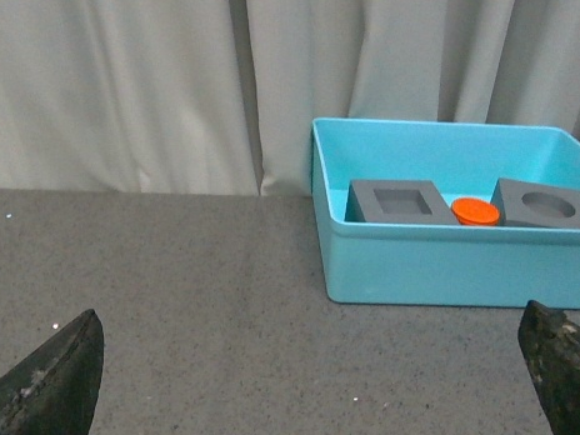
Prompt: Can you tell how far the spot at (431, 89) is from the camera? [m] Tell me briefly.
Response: Relative to the camera, the spot at (431, 89) sits at a depth of 0.613 meters.

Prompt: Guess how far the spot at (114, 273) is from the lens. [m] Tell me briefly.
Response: The distance from the camera to the spot at (114, 273) is 0.511 meters.

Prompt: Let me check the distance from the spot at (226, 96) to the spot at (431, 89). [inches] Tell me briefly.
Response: The estimated distance from the spot at (431, 89) to the spot at (226, 96) is 9.7 inches.

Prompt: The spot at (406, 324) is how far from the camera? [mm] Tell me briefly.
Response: The spot at (406, 324) appears at a camera distance of 475 millimeters.

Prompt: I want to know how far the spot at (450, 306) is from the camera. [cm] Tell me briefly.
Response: The spot at (450, 306) lies at roughly 50.0 centimeters from the camera.

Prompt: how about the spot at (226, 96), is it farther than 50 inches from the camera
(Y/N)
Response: N.

